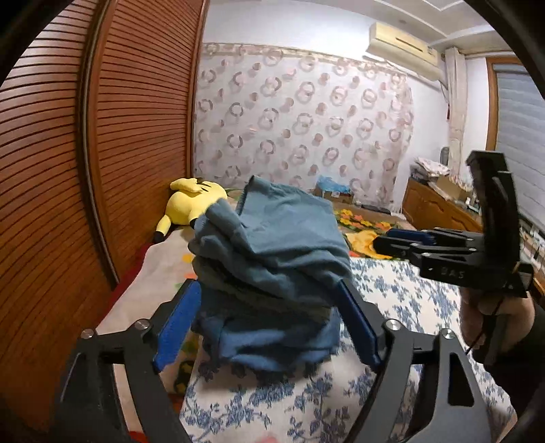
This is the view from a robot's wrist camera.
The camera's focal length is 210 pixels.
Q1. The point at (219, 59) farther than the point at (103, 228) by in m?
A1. 1.01

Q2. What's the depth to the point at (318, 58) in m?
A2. 1.44

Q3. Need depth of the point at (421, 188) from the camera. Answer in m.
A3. 1.68

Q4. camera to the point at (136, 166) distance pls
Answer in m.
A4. 0.63

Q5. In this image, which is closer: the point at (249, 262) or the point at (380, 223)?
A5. point at (249, 262)

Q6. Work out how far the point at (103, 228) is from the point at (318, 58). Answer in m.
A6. 2.09

